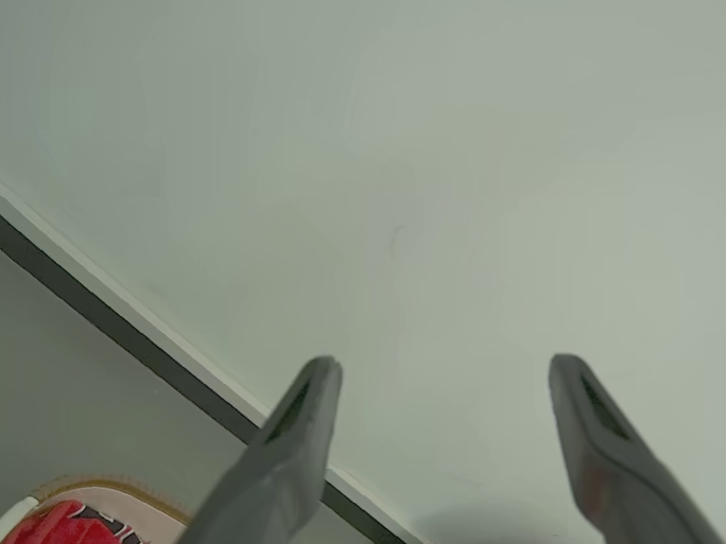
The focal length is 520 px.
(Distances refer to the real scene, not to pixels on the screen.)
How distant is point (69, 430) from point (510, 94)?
1.862 feet

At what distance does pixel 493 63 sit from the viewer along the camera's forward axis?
483 mm

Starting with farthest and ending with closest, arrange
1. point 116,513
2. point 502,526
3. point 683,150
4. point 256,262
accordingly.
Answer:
point 502,526 → point 256,262 → point 683,150 → point 116,513

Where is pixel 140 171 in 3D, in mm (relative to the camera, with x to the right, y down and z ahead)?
(-227, -102, 578)

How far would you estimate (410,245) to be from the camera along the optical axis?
1.877 feet

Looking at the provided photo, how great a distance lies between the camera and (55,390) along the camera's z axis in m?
0.588

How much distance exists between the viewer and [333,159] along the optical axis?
54.2 cm

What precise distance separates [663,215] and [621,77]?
0.150 metres

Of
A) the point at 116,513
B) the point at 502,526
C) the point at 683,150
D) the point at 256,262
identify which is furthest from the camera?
the point at 502,526

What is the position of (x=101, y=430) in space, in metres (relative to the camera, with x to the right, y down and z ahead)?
(-0.292, 0.178, 0.598)

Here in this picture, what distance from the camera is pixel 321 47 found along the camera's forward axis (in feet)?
1.639

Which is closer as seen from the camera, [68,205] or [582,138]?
[582,138]

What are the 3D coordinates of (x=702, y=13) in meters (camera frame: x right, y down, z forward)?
(0.296, -0.229, 0.436)

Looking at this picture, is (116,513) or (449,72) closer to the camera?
(116,513)

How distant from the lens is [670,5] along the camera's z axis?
0.439 metres

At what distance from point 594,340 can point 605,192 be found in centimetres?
18.4

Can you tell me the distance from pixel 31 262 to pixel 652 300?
71.7 centimetres

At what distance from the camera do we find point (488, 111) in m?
0.500

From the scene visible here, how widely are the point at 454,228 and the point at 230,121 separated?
246mm

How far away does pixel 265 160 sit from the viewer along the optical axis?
0.554 metres

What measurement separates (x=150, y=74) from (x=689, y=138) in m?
0.521

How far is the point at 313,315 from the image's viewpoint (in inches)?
24.79

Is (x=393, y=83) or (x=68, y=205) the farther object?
(x=68, y=205)
